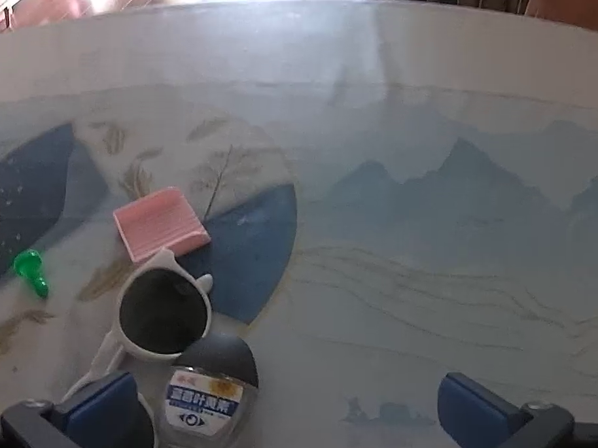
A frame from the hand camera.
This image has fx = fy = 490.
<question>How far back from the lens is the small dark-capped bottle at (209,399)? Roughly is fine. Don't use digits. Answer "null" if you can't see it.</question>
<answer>One hundred eighty millimetres</answer>
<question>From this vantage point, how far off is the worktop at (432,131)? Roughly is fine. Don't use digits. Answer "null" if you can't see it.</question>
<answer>Three hundred three millimetres</answer>
